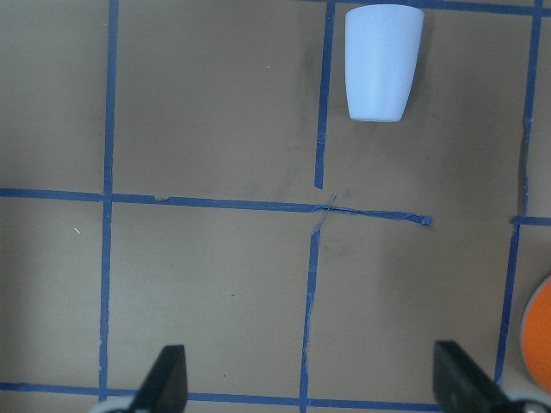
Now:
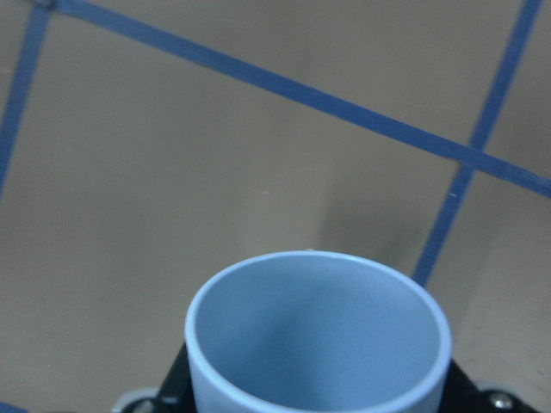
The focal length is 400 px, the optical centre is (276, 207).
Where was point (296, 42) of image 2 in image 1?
out of view
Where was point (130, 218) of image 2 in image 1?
[160, 90]
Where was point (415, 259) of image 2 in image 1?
[302, 57]
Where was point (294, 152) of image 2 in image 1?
[224, 28]
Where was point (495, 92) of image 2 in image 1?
out of view
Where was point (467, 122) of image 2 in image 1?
out of view
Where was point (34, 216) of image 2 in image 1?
[115, 106]
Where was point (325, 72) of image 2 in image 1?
out of view
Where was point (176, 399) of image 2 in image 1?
on the gripper
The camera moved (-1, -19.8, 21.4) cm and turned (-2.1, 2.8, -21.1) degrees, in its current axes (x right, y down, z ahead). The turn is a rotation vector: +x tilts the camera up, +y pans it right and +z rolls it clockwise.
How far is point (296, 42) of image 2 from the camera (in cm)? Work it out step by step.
Match in image 1: out of view, so can't triangulate
Depth: about 21.5 cm
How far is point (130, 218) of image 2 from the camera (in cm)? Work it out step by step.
Match in image 1: (160, 90)
Lens distortion: small
With the camera's turn undone = (160, 90) rotated by (2.1, -2.8, 21.1) degrees = (192, 34)
Disparity in y = 34 - 218 = -184 px
Pixels from centre = 34 - 207 = -173 px
Depth = (focal length * move down - pixels from centre * move ahead) / disparity = (400 * (-19.8) - (-173) * 21.4) / (-184) = (-7920 - (-3702.2)) / (-184) = -4217.8 / (-184) = 22.9 cm
